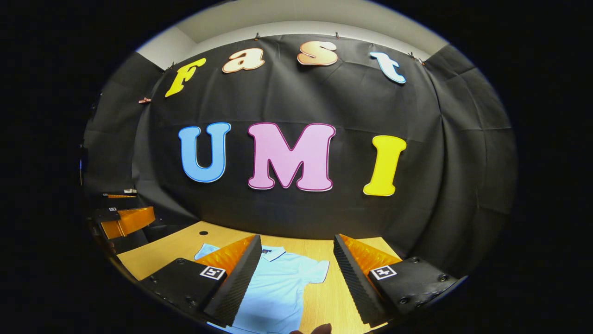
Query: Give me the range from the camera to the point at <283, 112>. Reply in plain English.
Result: The point at <283, 112> sits about 55.5 centimeters away.
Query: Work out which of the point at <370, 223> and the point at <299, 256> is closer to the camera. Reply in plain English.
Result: The point at <299, 256> is the nearer one.
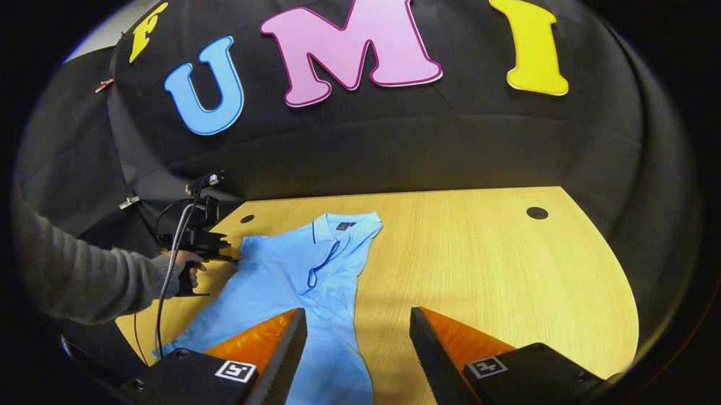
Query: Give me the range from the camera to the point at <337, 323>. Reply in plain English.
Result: The point at <337, 323> sits about 28.8 centimeters away.
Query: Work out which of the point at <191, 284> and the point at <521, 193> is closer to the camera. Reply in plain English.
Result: The point at <191, 284> is the nearer one.
